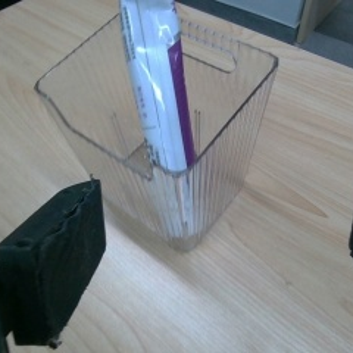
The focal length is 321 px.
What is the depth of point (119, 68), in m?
0.22
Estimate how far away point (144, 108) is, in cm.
19.8
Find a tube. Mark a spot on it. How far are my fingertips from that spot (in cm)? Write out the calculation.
Where the fingertips would meet: pixel (226, 194), depth ≈ 11.2 cm
Tube: pixel (156, 94), depth ≈ 19.3 cm
Forward = object depth − fingertip depth = 19.3 − 11.2 = 8.1 cm
Right of the fingertips ≈ -3.6 cm
Down from the fingertips ≈ -5.6 cm
Straight-line distance = √(forward² + right² + down²) = √(8.1² + (-3.6)² + (-5.6)²) = 10.5 cm
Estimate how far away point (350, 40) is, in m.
1.42
